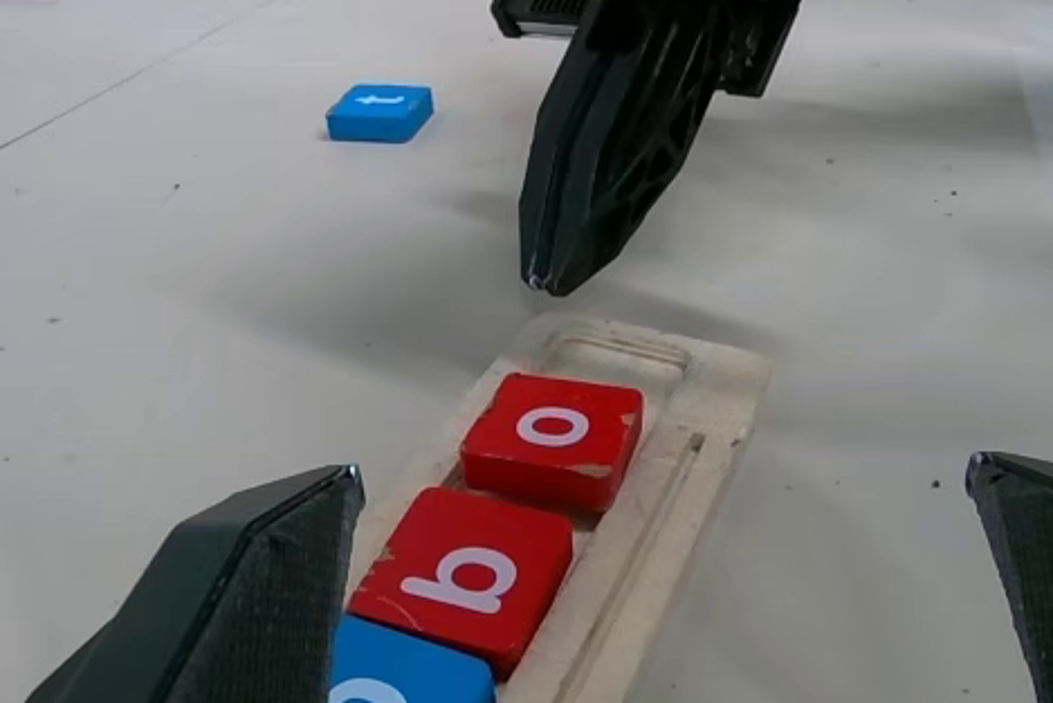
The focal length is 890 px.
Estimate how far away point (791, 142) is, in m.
0.307
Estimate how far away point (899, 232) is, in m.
0.262
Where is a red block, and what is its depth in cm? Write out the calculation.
Position in the image: (555, 441)
Endpoints: (470, 429), (633, 453)
Size in pixels = √((633 - 470)² + (453 - 429)²) = 165 px
Actual size ≈ 3.2 cm
Distance = focal length · actual size / size in pixels = 890 · 3.2 / 165 = 17.3 cm
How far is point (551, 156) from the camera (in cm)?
19.9
